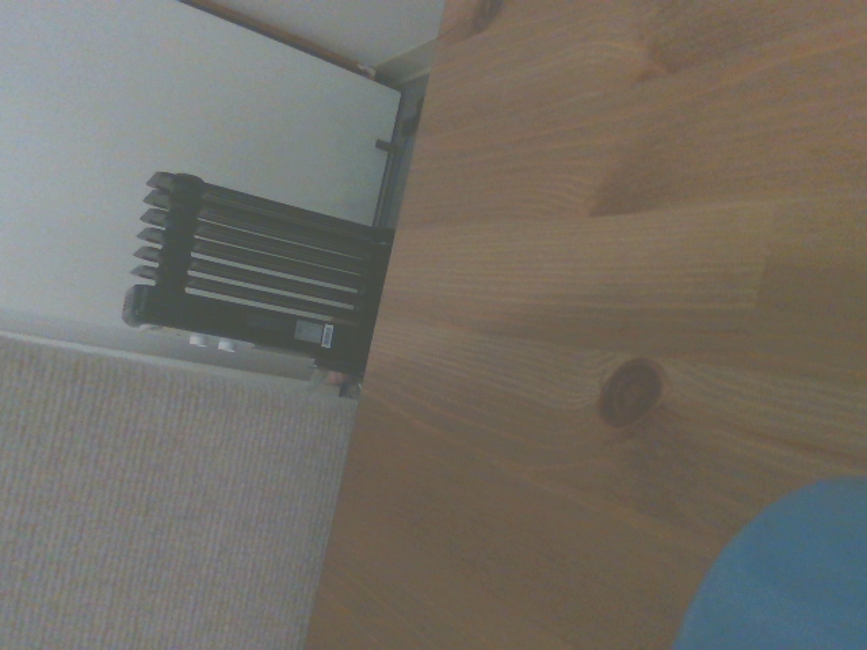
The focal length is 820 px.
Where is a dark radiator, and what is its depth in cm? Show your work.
Position in the image: (241, 267)
Opposite edges: (242, 340), (272, 202)
Apparent size = √((272 − 242)² + (340 − 202)²) = 141 px
Physical size ≈ 29.7 cm
Distance from the camera = focal length × physical size / apparent size = 820 × 29.7 / 141 = 172.7 cm
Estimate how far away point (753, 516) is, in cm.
20.8
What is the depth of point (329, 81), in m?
1.942
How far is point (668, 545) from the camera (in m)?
0.228
